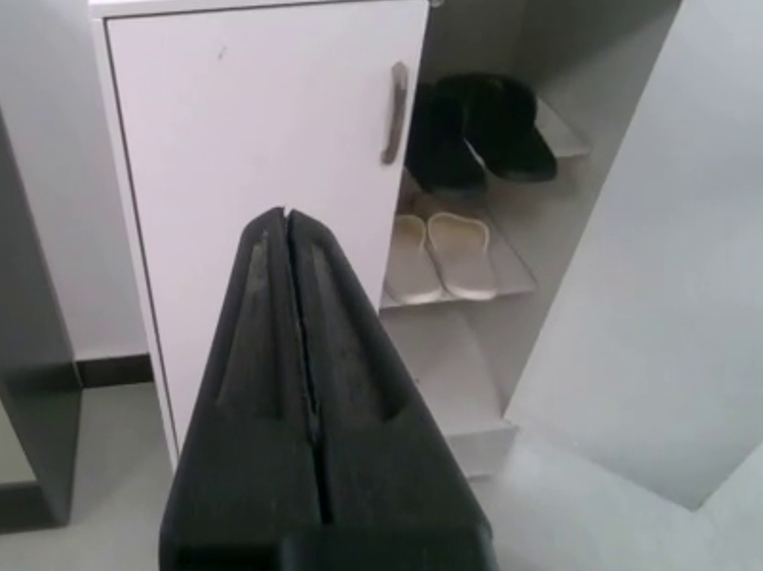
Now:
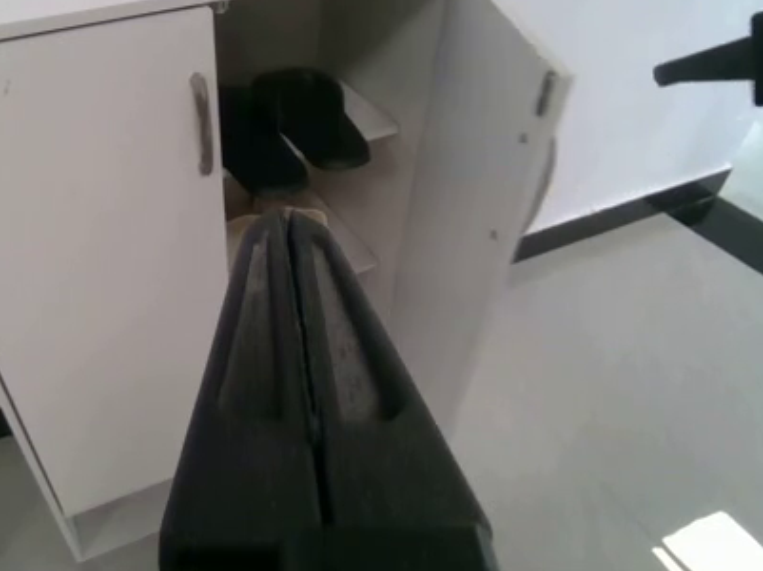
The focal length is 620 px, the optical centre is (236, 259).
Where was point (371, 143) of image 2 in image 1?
[559, 160]
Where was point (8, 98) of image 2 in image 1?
[222, 63]
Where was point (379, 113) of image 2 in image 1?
[571, 130]
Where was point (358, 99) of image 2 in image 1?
[550, 114]
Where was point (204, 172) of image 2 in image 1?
[385, 161]
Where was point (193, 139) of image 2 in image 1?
[382, 127]
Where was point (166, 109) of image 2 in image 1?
[363, 94]
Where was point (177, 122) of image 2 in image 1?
[371, 109]
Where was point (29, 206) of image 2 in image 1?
[217, 167]
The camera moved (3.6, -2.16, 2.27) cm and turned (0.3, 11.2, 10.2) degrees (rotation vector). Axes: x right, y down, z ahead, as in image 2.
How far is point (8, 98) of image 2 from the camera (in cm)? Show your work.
Same point in image 1: (222, 63)
Lens distortion: small
Corrected for the turn = (222, 63) rotated by (-0.3, -11.2, -10.2) degrees = (64, 78)
Disparity in x = 64 - 8 = 56 px
Pixels from centre = 64 - 236 = -172 px
Depth = (focal length * move right - pixels from centre * move ahead) / disparity = (620 * 3.6 - (-172) * 2.27) / 56 = (2232 - (-390.44)) / 56 = 2622.44 / 56 = 46.8 cm
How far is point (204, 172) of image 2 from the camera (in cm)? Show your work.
Same point in image 1: (385, 161)
Lens distortion: small
Corrected for the turn = (385, 161) rotated by (-0.3, -11.2, -10.2) degrees = (243, 153)
Disparity in x = 243 - 204 = 39 px
Pixels from centre = 243 - 236 = 7 px
Depth = (focal length * move right - pixels from centre * move ahead) / disparity = (620 * 3.6 - 7 * 2.27) / 39 = (2232 - 15.89) / 39 = 2216.11 / 39 = 56.8 cm
